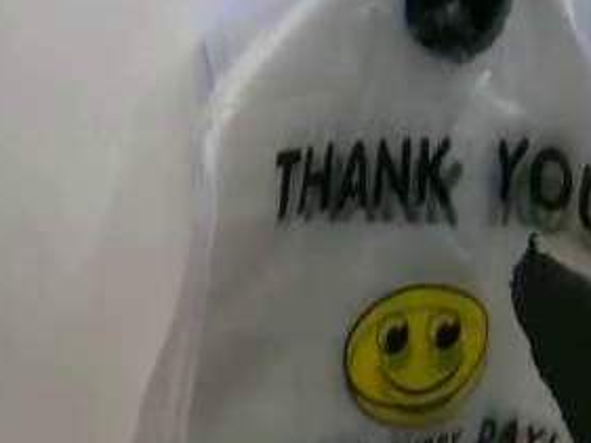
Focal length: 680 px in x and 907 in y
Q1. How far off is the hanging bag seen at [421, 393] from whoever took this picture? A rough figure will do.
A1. around 0.45m

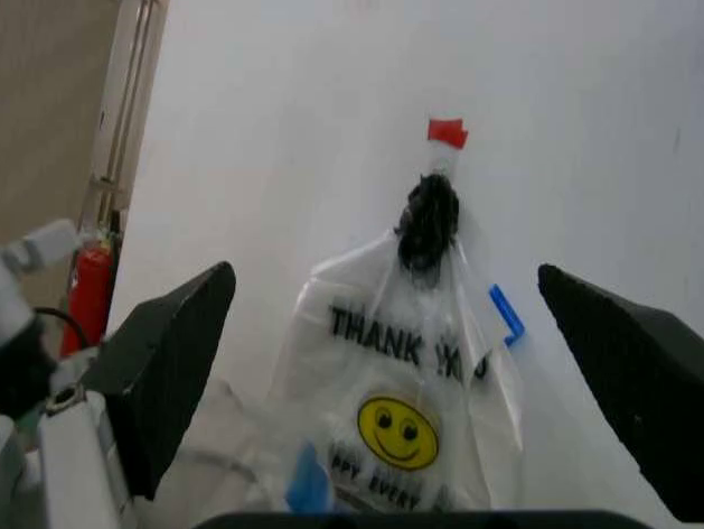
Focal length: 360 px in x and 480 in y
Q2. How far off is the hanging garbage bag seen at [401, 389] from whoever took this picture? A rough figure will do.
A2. around 0.49m

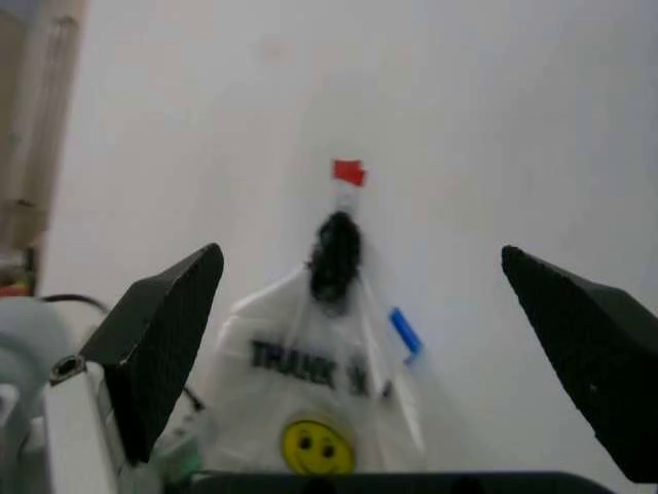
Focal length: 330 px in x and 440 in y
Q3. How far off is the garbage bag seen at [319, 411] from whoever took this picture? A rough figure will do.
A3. around 0.49m

